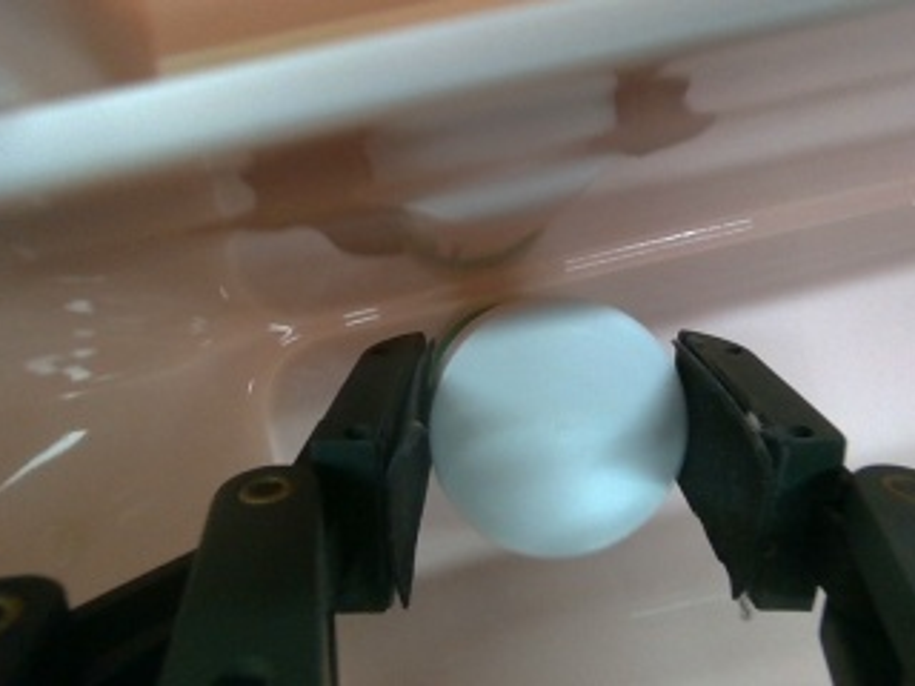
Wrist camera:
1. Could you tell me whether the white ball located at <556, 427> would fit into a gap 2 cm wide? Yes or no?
no
